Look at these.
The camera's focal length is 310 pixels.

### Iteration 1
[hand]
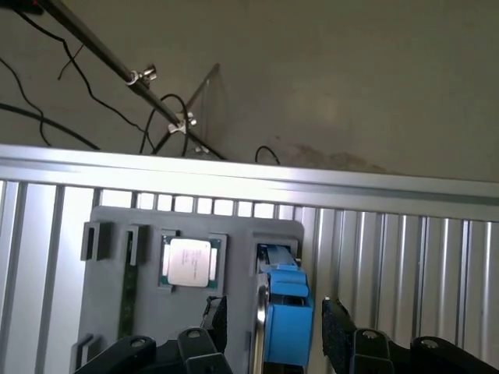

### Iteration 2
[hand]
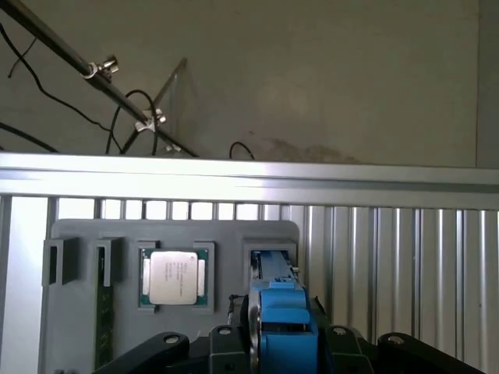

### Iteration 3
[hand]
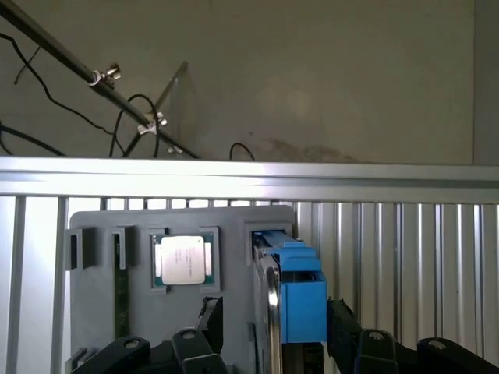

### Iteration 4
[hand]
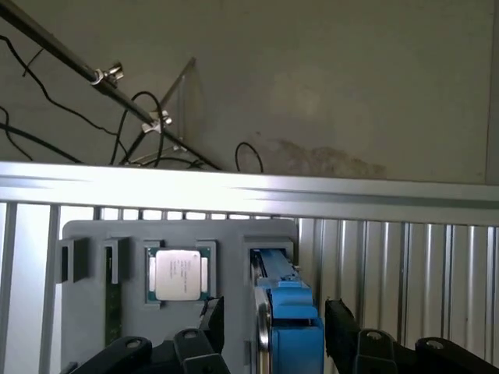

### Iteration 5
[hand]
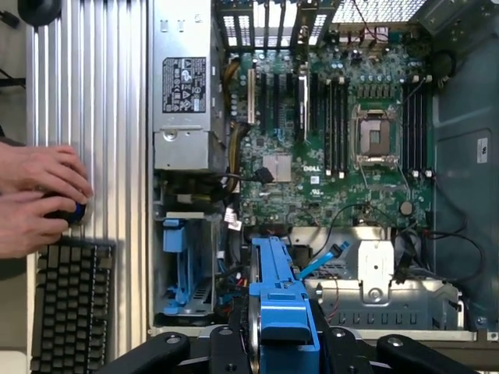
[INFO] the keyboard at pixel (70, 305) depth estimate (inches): 19.5
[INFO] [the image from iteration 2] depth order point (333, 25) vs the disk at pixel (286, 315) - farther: point (333, 25)
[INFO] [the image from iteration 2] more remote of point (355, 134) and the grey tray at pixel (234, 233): point (355, 134)
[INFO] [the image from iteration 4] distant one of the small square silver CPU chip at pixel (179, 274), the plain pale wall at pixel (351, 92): plain pale wall
